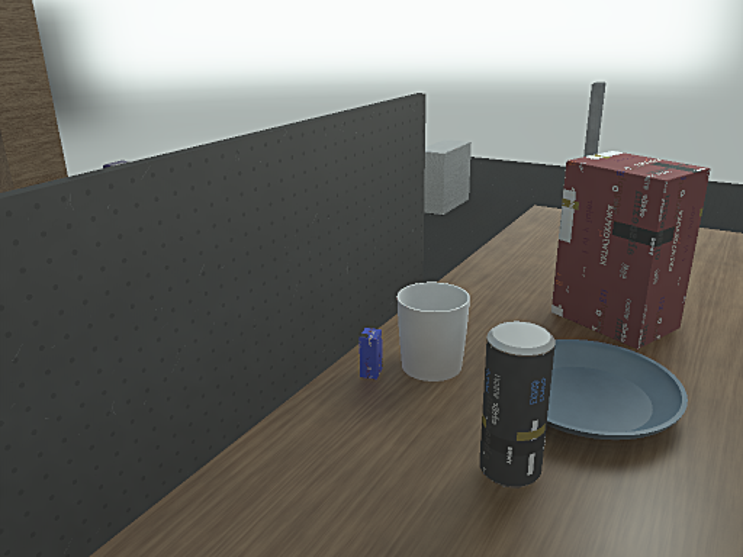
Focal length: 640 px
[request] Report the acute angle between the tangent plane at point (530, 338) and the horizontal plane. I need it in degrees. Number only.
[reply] 0
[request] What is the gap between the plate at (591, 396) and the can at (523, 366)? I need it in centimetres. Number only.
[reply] 2.9
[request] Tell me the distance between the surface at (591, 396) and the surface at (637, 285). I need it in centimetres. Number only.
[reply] 15.8
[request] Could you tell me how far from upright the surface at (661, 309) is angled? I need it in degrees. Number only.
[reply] 0
